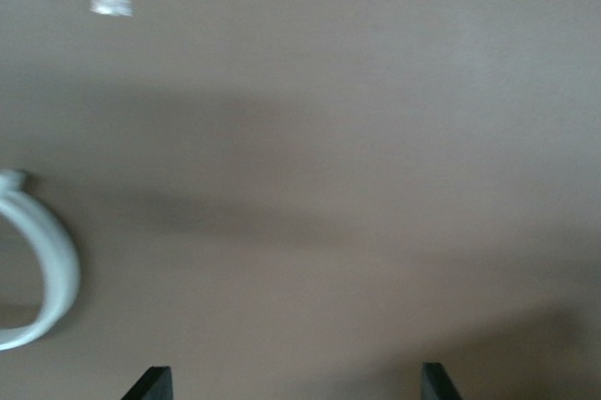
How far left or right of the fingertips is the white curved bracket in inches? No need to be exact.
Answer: left 10
